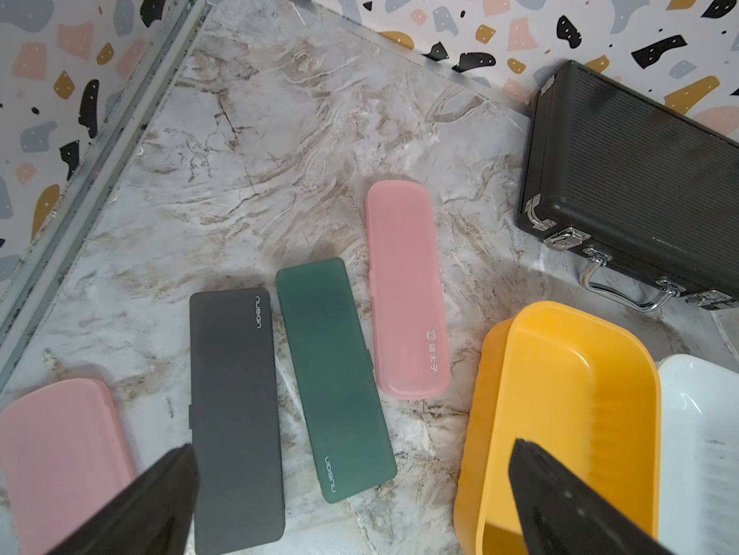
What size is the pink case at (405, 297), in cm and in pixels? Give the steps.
True size ≈ 21.6 cm
Edges: (395, 180), (414, 399)
Size in the image = sqrt((414 - 395)^2 + (399 - 180)^2) = 220 px
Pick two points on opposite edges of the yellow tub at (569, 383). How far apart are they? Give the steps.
True size ≈ 17.4 cm
Edges: (468, 428), (659, 428)
Size in the image = 659 - 468 = 191 px
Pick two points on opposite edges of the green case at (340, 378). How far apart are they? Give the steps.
True size ≈ 6.9 cm
Edges: (298, 388), (373, 371)
Size in the image = sqrt((373 - 298)^2 + (388 - 371)^2) = 77 px
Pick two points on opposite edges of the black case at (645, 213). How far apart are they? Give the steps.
True size ≈ 20.5 cm
Edges: (622, 273), (684, 116)
Size in the image = sqrt((684 - 622)^2 + (273 - 116)^2) = 169 px
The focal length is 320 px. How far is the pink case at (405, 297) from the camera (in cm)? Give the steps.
Depth = focal length * true size / size in the image = 320 * 21.6 / 220 = 31.4 cm
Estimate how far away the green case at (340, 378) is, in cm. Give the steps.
Depth = focal length * true size / size in the image = 320 * 6.9 / 77 = 28.7 cm
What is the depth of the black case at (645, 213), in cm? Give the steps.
Depth = focal length * true size / size in the image = 320 * 20.5 / 169 = 38.8 cm
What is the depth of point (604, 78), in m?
0.40
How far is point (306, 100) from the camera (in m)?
0.38
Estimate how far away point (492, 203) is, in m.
0.40
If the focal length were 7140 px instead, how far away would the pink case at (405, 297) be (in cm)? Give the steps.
Depth = focal length * true size / size in the image = 7140 * 21.6 / 220 = 701.0 cm
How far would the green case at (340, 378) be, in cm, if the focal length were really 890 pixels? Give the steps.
Depth = focal length * true size / size in the image = 890 * 6.9 / 77 = 79.8 cm
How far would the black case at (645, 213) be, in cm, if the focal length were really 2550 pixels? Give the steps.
Depth = focal length * true size / size in the image = 2550 * 20.5 / 169 = 309.3 cm
